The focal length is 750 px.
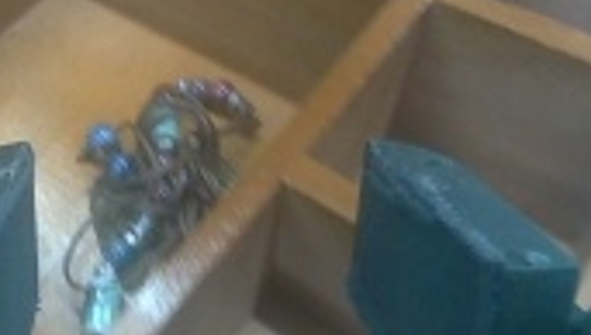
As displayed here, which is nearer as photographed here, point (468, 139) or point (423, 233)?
point (423, 233)

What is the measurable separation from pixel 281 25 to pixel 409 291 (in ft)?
0.454

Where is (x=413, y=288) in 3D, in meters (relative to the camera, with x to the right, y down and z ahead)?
(0.014, 0.015, 0.094)

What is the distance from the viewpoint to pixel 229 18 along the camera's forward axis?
0.229m

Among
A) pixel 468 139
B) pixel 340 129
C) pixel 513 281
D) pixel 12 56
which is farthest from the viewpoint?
pixel 12 56

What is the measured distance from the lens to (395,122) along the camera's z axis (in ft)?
0.725

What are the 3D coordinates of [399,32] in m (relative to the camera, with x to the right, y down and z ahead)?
(0.022, -0.031, 0.181)

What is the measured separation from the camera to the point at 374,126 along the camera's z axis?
0.664 ft

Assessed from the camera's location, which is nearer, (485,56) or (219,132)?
(485,56)

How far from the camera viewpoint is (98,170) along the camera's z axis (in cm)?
21.5

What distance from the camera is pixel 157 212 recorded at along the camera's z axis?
0.204 meters

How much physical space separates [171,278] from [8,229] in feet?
0.203

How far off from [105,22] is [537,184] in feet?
0.467

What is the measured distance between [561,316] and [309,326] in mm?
114

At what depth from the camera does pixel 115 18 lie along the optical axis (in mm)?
252

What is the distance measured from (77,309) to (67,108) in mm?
70

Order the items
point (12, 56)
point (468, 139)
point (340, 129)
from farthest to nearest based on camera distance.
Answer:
point (12, 56), point (468, 139), point (340, 129)

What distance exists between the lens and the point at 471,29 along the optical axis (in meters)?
0.188

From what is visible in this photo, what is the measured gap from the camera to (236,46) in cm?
23.5

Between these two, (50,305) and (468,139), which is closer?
(50,305)

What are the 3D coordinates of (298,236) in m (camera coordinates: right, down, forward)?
(0.000, 0.015, 0.167)

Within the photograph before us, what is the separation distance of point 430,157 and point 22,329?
5.7 cm

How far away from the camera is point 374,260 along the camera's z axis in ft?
0.339
